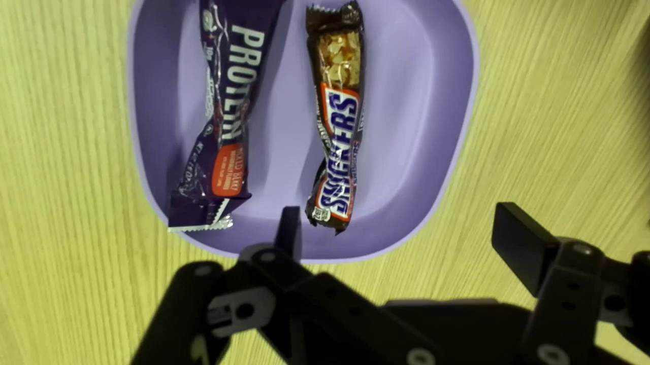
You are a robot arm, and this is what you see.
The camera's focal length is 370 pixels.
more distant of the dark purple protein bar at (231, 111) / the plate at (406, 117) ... the plate
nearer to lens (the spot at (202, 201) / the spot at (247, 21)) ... the spot at (247, 21)
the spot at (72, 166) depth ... 241 millimeters
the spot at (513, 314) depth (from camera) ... 93 millimeters
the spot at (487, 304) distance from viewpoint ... 97 millimeters
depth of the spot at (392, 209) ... 276 millimeters
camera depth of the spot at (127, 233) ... 270 millimeters
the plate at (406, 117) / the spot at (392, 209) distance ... 71 millimeters
